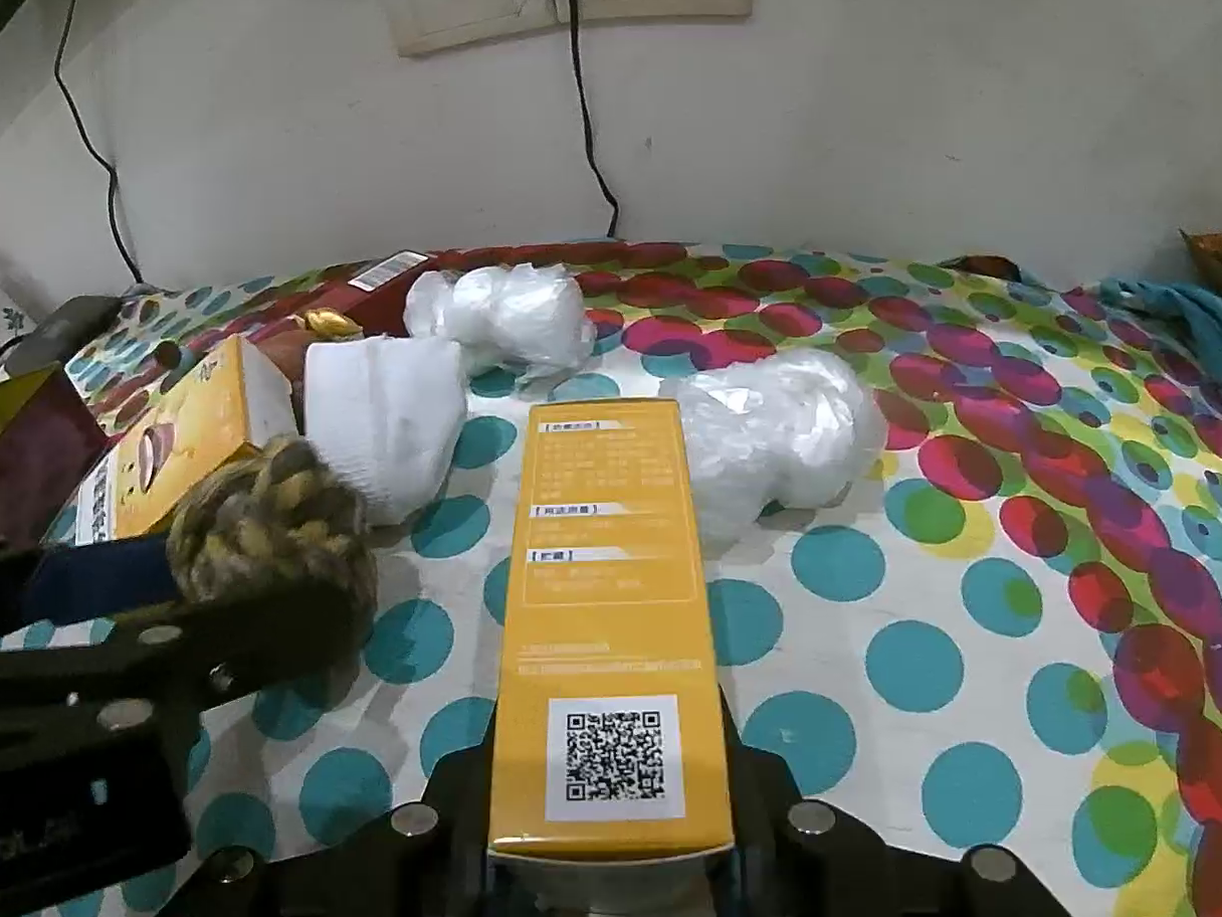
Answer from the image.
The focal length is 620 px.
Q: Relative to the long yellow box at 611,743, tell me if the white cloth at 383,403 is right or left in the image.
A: Left
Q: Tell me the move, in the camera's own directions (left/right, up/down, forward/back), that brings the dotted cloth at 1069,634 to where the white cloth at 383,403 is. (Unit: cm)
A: Left 18.0 cm; up 6.1 cm; forward 3.1 cm
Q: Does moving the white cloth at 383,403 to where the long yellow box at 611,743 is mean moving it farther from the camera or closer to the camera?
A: Closer
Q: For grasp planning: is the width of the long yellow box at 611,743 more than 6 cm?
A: No
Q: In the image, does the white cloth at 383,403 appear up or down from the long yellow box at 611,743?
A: Up
